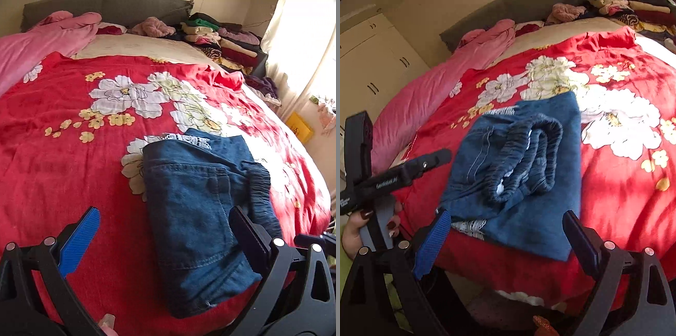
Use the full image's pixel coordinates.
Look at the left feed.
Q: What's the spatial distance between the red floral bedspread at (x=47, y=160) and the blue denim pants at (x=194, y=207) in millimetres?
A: 196
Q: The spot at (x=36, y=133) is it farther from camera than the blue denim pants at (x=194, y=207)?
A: yes
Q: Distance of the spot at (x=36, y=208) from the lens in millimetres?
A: 132
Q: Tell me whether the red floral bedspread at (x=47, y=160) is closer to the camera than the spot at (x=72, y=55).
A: yes
